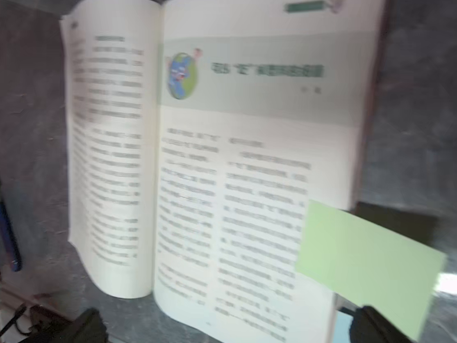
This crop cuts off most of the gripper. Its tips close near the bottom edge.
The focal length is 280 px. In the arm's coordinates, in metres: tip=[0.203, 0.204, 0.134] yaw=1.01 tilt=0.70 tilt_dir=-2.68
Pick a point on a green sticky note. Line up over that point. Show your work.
Green sticky note: at (368, 262)
Spot straight below the gripper: (326, 230)
Error right in the image ≈ 0.027 m
Error up in the image ≈ -0.014 m
Image right, in the arm's axes = (cos(yaw), sin(yaw)) = (cos(1.01), sin(1.01)) = (0.532, 0.847)
Image up, in the arm's axes = (-sin(yaw), cos(yaw)) = (-0.847, 0.532)
Move = error right × image right + error up × image up = 0.027 × (0.532, 0.847) + (-0.014) × (-0.847, 0.532) = (0.026, 0.015) m
Target = tip + move = (0.203, 0.204) + (0.026, 0.015) = (0.229, 0.219) m
Length of the move = √(0.026² + 0.015²) = 0.030 m
Lined up before the move (within 0.02 m)? 0.030 ≥ 0.02, so no
